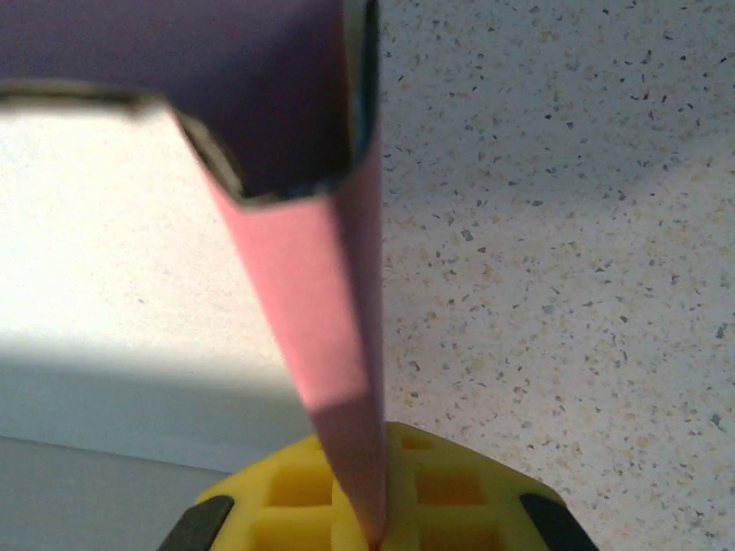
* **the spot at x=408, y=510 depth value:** 6.0 cm
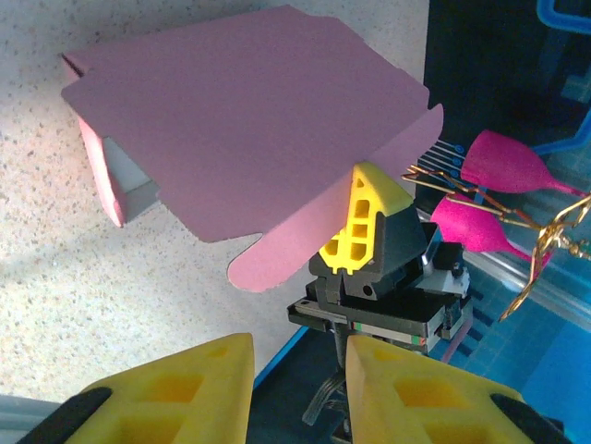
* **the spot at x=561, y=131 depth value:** 52.3 cm
